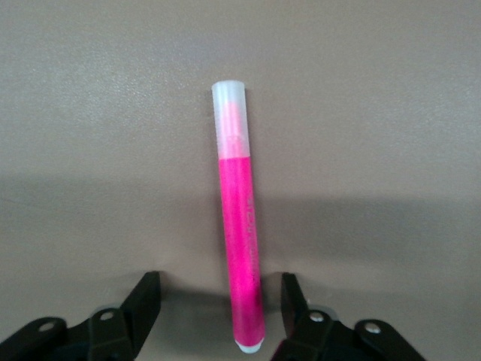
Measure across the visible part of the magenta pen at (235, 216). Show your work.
Physical size ≈ 1.5 cm
Endpoints: (223, 218), (254, 215)
Size in pixels = sqrt((254 - 223)^2 + (218 - 215)^2) = 31 px
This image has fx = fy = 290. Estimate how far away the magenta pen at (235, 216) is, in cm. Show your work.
Depth = focal length * physical size / size in pixels = 290 * 1.5 / 31 = 14.0 cm
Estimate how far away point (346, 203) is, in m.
0.15
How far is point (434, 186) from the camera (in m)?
0.15
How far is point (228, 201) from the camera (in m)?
0.14
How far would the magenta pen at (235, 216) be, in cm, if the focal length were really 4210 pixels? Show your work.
Depth = focal length * physical size / size in pixels = 4210 * 1.5 / 31 = 203.7 cm
